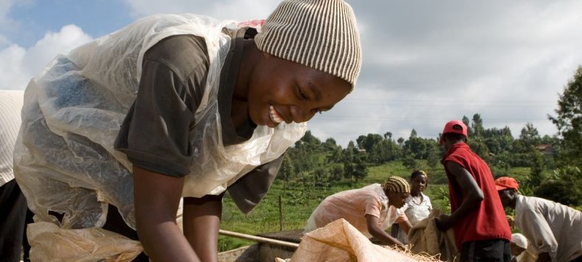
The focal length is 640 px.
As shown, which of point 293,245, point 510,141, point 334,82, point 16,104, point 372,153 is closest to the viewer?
point 334,82

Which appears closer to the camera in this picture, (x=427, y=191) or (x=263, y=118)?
(x=263, y=118)

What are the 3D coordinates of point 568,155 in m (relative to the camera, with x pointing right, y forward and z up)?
(9.52, 22.22, -0.82)

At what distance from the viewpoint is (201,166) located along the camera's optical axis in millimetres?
1727

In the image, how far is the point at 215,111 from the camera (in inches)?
63.1

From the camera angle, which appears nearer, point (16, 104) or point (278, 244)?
point (16, 104)

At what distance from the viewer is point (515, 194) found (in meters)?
5.24

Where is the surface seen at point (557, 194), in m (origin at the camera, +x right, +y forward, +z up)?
(9.38, 22.80, -2.23)

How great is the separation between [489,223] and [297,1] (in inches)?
119

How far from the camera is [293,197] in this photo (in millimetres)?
26596

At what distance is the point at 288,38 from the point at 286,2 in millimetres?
151

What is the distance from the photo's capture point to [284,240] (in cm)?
777

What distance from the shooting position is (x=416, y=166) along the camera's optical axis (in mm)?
36865

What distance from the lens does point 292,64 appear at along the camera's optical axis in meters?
1.46

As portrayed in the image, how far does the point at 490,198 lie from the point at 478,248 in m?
0.33

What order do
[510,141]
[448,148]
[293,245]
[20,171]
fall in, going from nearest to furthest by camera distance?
1. [20,171]
2. [448,148]
3. [293,245]
4. [510,141]

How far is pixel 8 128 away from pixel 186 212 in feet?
4.35

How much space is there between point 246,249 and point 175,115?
6394mm

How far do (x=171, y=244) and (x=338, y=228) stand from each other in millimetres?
442

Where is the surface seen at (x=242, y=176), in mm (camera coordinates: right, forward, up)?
(-150, 1980, -142)

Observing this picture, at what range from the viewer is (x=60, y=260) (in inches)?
65.2

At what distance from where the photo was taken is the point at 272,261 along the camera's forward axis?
7.07 metres

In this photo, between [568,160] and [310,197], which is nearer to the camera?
[568,160]
